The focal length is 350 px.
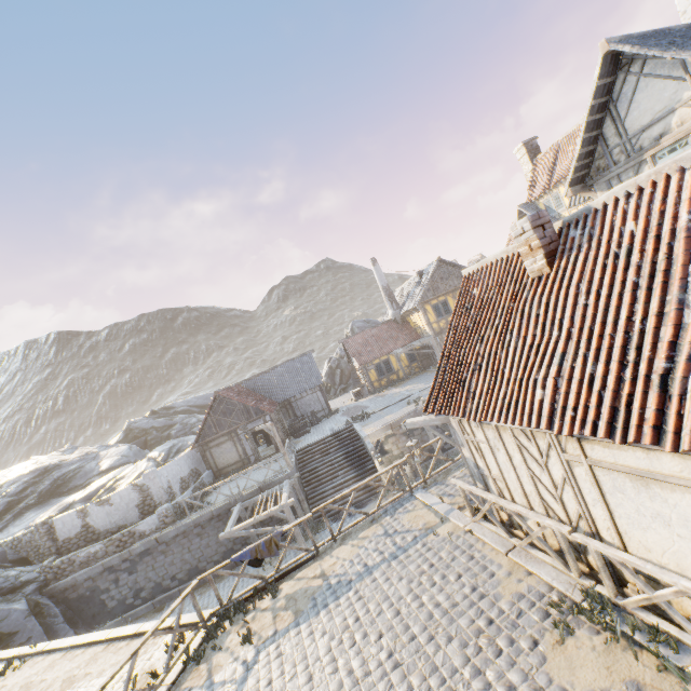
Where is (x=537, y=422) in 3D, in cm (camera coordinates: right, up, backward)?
(316, -127, -570)

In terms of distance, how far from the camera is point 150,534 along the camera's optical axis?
18984 mm

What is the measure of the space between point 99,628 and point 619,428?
2487 centimetres

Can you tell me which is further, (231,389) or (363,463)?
(231,389)

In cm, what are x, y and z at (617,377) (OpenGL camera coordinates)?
(374, -44, -476)

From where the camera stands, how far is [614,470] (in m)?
4.80

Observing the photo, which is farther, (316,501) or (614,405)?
(316,501)

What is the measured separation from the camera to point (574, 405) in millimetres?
5219

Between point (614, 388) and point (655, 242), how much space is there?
7.41ft

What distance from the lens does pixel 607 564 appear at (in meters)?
5.63

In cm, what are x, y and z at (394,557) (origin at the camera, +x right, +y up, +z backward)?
(125, -541, -880)

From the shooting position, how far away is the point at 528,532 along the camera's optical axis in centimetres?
736

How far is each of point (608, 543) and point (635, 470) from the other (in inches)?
71.9

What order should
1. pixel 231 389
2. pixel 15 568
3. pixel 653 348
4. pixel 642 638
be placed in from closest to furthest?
pixel 653 348 < pixel 642 638 < pixel 15 568 < pixel 231 389

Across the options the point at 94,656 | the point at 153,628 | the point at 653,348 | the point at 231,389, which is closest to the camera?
the point at 653,348

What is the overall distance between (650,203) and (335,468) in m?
20.2

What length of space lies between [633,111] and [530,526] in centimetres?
1151

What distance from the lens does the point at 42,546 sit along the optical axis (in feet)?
63.3

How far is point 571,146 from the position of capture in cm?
2445

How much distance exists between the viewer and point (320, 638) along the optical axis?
24.0ft

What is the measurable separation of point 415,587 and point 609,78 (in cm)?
1420

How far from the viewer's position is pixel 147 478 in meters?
19.9
